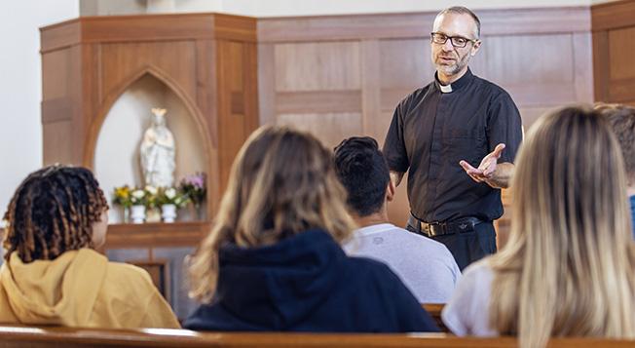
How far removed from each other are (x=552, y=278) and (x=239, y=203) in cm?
67

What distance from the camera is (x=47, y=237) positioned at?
2.79 m

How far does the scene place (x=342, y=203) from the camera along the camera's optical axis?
93.4 inches

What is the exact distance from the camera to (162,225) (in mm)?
8281

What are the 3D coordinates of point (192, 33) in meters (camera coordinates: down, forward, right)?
(-1.08, 8.51, -0.96)

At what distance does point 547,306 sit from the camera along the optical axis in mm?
2062

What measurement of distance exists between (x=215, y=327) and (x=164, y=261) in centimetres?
603

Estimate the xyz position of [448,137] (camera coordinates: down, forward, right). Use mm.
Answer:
(-148, 4535, 538)

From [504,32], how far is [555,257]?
6.61m

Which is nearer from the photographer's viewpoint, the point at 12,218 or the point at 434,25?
the point at 12,218

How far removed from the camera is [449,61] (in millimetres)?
4492

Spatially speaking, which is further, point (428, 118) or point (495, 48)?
point (495, 48)

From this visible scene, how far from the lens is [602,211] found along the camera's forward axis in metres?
2.13

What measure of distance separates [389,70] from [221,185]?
158cm

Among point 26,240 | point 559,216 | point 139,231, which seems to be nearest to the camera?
point 559,216

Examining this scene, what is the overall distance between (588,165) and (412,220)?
257 cm

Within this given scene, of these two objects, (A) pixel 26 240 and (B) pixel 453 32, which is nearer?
(A) pixel 26 240

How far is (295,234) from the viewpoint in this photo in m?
2.27

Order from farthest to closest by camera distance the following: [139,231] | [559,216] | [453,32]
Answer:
1. [139,231]
2. [453,32]
3. [559,216]

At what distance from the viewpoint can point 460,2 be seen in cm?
872

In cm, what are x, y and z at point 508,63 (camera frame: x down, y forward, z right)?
(-85, 852, 148)

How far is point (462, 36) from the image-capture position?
4477 millimetres

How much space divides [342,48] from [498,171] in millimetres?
4604
